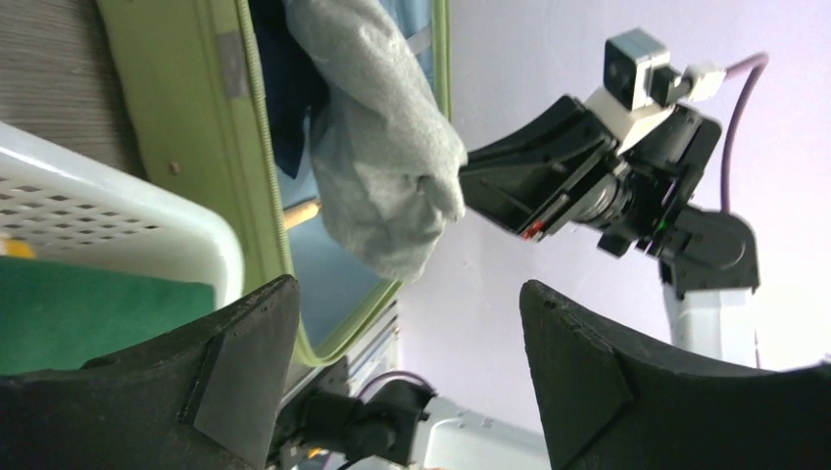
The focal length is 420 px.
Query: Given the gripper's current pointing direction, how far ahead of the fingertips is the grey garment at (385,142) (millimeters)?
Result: about 141 millimeters
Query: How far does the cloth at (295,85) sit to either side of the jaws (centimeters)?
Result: left by 10 centimeters
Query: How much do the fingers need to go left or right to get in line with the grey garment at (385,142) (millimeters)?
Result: left by 17 millimeters
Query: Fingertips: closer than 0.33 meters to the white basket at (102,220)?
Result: yes
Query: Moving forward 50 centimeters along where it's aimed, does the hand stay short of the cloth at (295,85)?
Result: no
